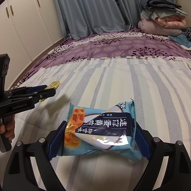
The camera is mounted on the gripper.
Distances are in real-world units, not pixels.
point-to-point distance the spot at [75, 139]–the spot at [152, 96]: 17.8 cm
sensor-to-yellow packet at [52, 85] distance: 19.0 cm
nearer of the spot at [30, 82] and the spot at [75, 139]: The spot at [75, 139]
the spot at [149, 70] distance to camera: 26.1 cm
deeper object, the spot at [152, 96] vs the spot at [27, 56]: The spot at [27, 56]
